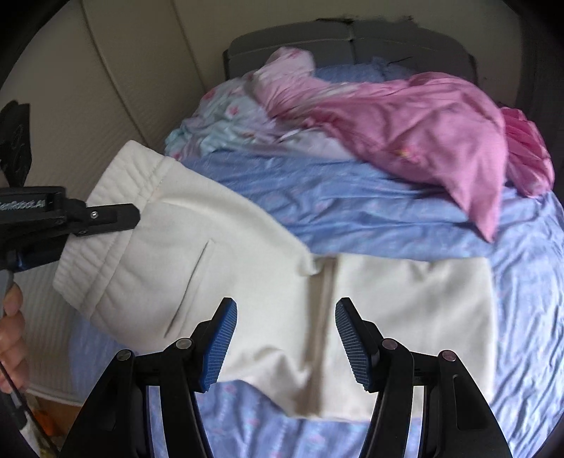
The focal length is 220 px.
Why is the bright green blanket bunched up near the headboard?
The blanket bunched up near the headboard is pink, not bright green, and the photo doesn't show why it is bunched up.

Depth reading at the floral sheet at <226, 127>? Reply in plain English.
It's roughly 0.640 m from the lens.

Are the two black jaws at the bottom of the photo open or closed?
Open, spread apart

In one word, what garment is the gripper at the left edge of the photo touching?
Trousers

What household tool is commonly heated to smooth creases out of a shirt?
A clothes iron

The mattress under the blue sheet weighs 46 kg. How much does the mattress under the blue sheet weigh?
The mattress weighs 46 kg.

